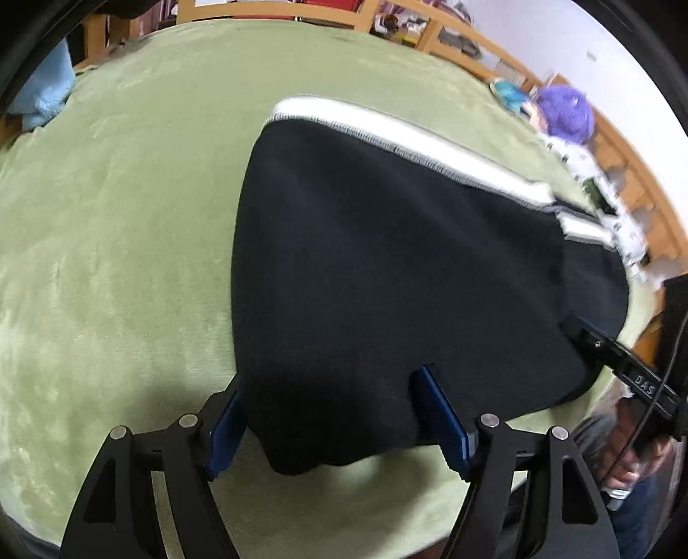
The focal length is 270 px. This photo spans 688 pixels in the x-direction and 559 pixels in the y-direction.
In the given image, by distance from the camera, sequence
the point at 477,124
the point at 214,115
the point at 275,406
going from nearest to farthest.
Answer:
the point at 275,406 → the point at 214,115 → the point at 477,124

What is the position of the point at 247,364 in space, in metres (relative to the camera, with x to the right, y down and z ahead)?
(-0.034, 0.025, 0.092)

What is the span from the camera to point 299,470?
0.312 feet

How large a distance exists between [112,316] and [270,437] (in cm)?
10.1

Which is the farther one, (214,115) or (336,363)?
(214,115)

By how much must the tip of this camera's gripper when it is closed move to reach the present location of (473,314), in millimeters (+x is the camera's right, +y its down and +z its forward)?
(74, -25, 2)

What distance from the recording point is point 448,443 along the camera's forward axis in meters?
0.068

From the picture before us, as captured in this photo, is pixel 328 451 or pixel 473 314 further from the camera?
pixel 473 314

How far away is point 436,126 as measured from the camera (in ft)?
0.982

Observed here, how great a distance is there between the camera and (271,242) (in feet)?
0.356

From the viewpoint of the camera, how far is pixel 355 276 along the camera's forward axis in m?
0.118

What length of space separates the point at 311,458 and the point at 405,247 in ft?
0.356

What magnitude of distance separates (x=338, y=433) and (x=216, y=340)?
6.9 centimetres

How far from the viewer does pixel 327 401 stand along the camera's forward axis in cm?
9.3

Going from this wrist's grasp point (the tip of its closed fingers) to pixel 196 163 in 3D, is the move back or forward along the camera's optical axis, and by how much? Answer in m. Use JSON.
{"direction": "forward", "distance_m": 0.025}

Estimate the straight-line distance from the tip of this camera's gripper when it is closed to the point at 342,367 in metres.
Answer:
0.033

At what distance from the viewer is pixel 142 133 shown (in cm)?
15.8

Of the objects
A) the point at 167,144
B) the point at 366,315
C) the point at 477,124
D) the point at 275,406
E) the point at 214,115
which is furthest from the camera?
the point at 477,124

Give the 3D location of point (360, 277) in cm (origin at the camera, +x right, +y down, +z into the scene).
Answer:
(1.0, -0.9, 11.9)

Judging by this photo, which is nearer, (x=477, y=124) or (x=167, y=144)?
(x=167, y=144)

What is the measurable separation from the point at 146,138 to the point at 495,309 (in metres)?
0.304

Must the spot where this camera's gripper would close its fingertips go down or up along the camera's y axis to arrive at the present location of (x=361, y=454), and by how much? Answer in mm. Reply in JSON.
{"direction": "down", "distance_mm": 28}

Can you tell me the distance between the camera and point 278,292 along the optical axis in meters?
0.102

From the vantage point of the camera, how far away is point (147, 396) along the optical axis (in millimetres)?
92

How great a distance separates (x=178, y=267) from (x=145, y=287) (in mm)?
22

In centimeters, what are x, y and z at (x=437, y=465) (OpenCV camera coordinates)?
(5.3, 9.0, 11.4)

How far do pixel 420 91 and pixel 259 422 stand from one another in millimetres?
557
